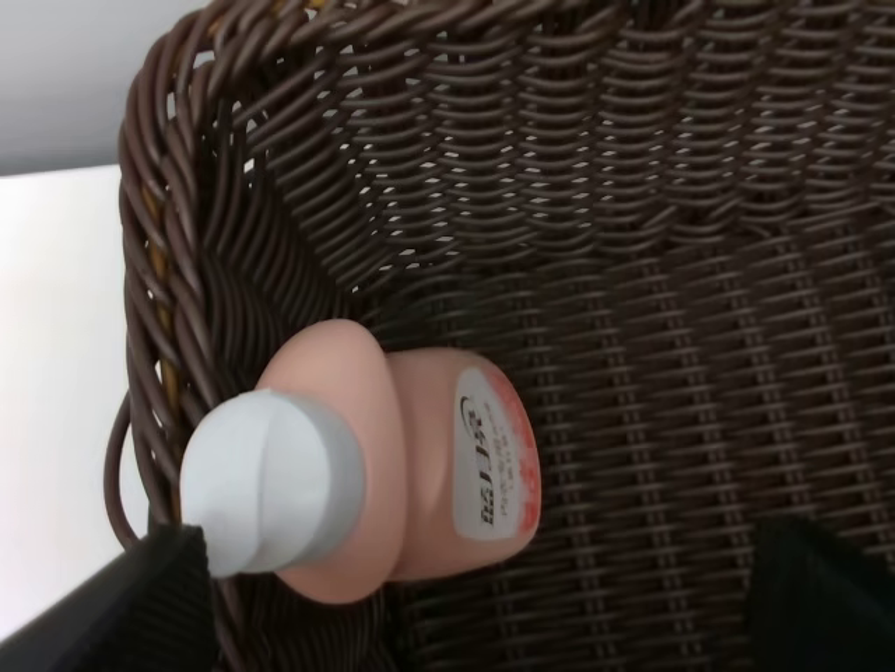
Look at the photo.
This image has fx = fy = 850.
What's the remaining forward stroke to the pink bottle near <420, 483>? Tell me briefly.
The approach depth from the fingertips to the pink bottle near <420, 483> is about 3.9 cm.
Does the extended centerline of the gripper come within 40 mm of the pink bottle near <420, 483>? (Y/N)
Y
